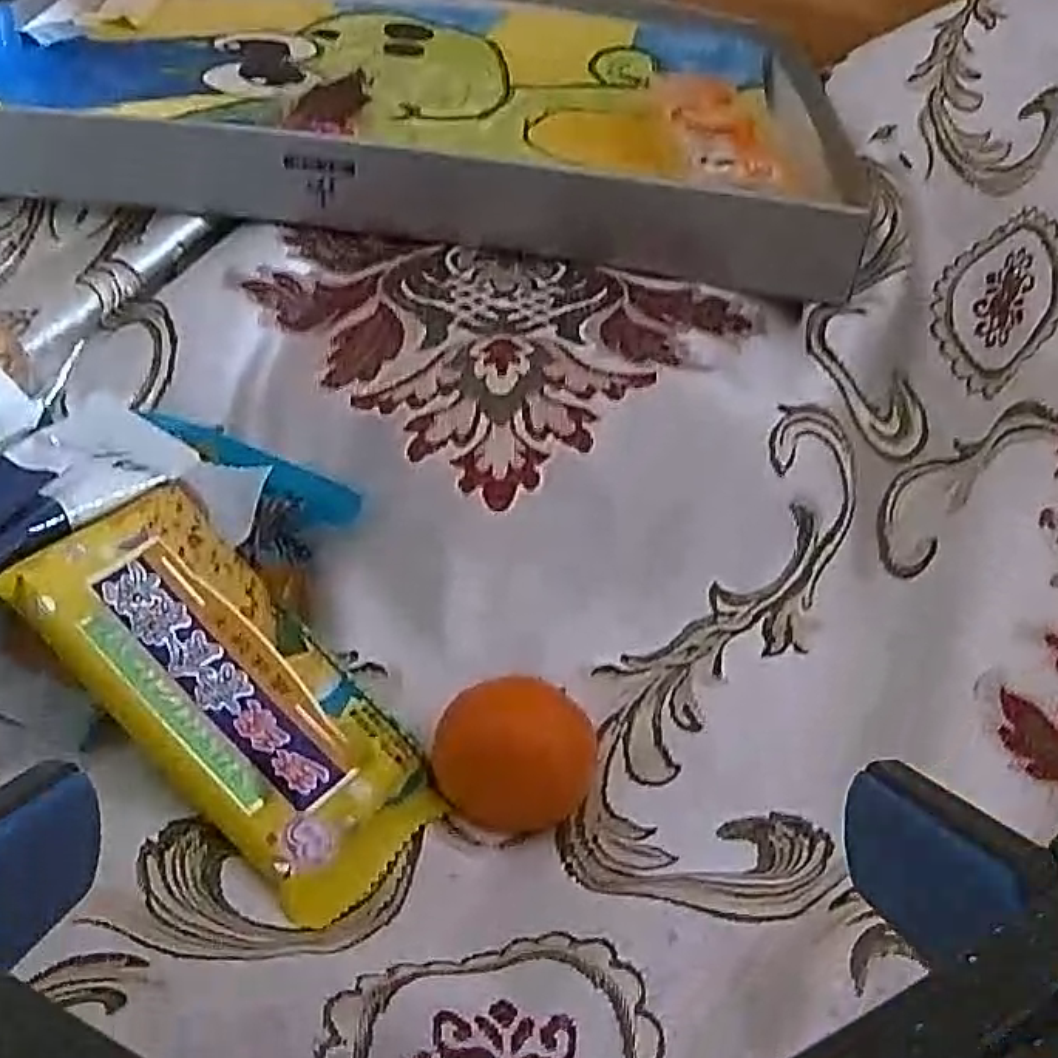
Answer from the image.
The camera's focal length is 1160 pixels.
Do you know how wide the small orange ball at (x=515, y=749) is? (Unit: mm) Just the number.

37

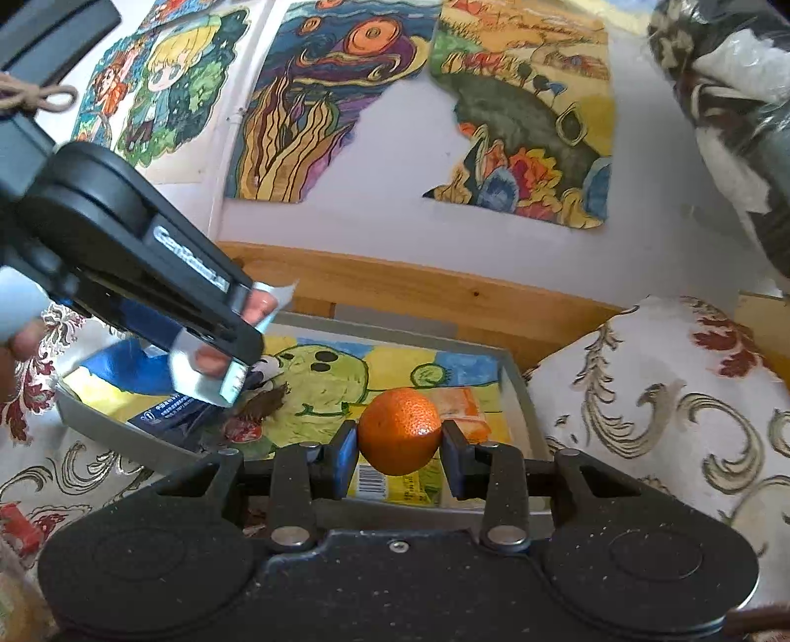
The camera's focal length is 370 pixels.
Do you know how wide the orange at (x=399, y=431) is? (Unit: mm) Just the number.

30

